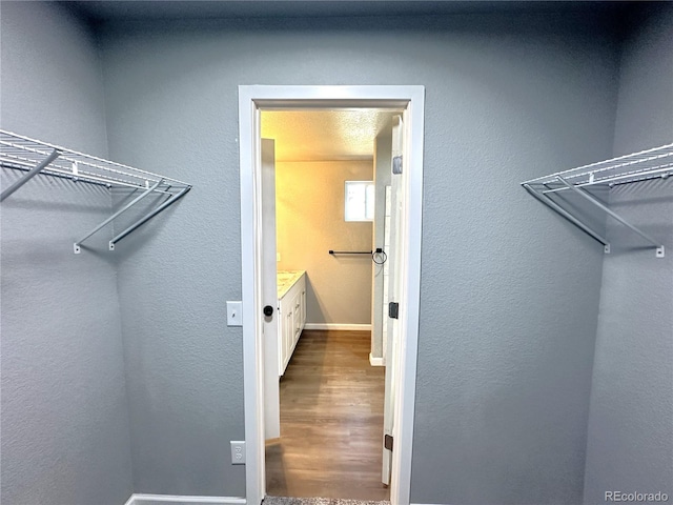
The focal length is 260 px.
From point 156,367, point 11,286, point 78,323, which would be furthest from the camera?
point 156,367

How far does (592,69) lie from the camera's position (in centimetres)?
113

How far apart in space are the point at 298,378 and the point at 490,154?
8.15ft

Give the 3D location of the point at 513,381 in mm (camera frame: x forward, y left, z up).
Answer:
(1254, -844, -614)

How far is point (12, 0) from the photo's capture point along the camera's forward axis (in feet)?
2.84

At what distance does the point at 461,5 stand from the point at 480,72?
0.85 feet

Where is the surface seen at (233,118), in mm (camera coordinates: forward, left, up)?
(1185, 462, 604)

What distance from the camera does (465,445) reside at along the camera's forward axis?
50.4 inches

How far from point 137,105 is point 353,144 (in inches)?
84.3

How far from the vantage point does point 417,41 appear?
113cm

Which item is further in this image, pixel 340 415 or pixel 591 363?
pixel 340 415

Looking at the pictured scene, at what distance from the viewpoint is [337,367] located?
9.39 feet

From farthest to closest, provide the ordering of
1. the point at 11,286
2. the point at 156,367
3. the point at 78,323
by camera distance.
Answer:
the point at 156,367 → the point at 78,323 → the point at 11,286

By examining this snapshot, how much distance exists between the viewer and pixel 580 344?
123 centimetres

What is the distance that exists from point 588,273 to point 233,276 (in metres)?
1.64

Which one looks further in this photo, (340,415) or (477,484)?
(340,415)

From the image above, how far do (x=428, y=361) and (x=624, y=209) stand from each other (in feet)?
3.44

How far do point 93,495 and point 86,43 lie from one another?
75.9 inches

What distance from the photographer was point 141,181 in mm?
1232

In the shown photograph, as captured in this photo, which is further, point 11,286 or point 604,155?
point 604,155

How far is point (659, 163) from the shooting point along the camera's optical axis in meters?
0.99

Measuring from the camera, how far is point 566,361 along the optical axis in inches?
48.8

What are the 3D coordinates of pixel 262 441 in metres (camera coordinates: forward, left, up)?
(1.37, 0.38, -0.98)
